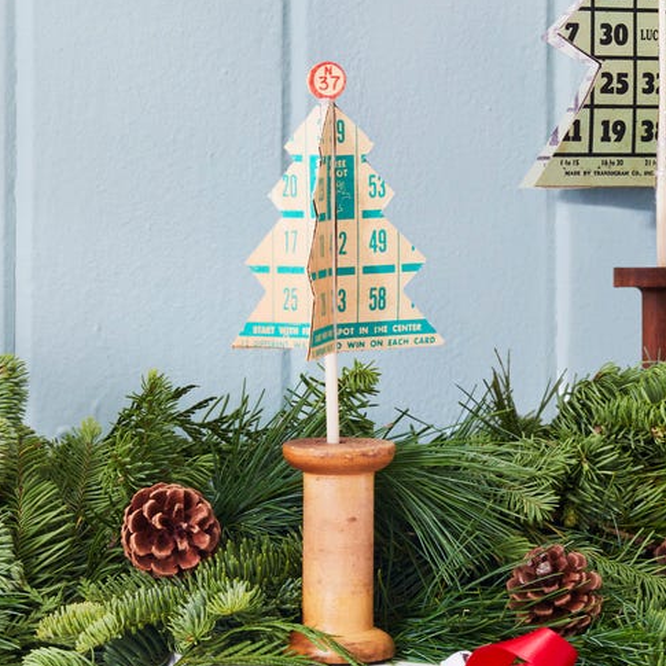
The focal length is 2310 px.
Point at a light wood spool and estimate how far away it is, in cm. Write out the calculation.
Pixel: (339, 545)
Endpoints: (335, 442), (341, 662)
Size in pixels = sqrt((341 - 335)^2 + (662 - 442)^2) = 220 px
True size: about 10.7 cm
Depth = focal length * true size / size in pixels = 2310 * 10.7 / 220 = 112.3 cm
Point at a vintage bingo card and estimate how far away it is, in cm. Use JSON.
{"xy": [632, 18], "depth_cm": 139.1}
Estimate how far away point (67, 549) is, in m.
1.16
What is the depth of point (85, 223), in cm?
138.9
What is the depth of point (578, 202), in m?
1.46
